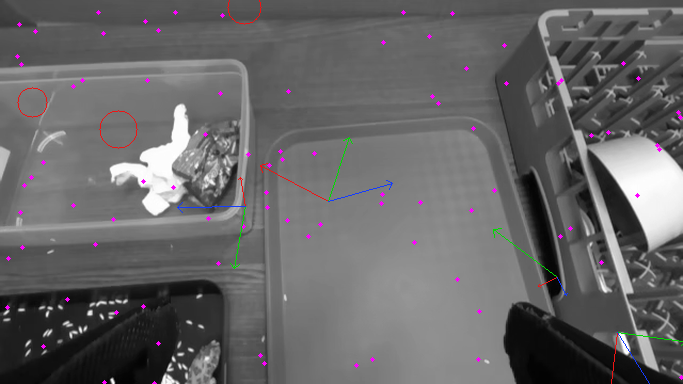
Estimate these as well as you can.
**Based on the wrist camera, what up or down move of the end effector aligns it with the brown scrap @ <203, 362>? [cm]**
down by 22.1 cm

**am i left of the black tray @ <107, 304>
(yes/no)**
no

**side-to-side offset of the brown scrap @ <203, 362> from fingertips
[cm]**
left by 13.4 cm

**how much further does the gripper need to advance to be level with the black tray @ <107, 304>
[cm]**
21.2 cm

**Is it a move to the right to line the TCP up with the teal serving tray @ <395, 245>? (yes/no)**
yes

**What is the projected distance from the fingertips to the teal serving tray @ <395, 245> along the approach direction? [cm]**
26.5 cm

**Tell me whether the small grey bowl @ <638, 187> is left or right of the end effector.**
right

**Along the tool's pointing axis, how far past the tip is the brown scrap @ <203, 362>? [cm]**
15.5 cm

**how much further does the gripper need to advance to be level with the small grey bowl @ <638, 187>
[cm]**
20.0 cm

